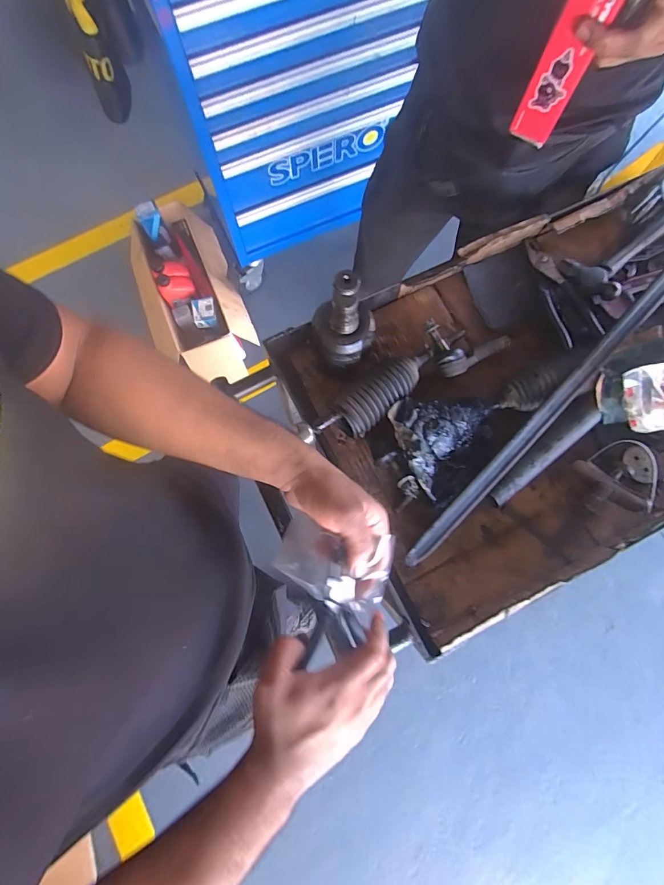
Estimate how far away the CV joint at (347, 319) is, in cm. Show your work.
Endpoints: (343, 270), (343, 368)
True size ~ 11.8 cm
Size in pixels = 368 - 270 = 98 px
Focal length ~ 400 px
Depth = focal length * true size / size in pixels = 400 * 11.8 / 98 = 48.2 cm
